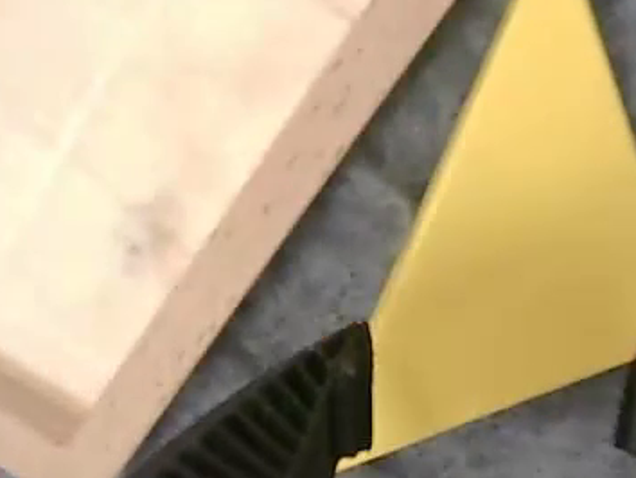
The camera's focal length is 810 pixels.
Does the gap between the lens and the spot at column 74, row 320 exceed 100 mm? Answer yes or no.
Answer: Yes
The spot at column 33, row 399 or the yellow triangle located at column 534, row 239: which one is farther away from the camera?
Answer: spot at column 33, row 399
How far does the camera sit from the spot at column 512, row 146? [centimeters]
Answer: 28.8
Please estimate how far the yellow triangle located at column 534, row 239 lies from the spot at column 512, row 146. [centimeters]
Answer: 3.6
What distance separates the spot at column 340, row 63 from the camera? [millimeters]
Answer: 289
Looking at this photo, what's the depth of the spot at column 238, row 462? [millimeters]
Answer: 132
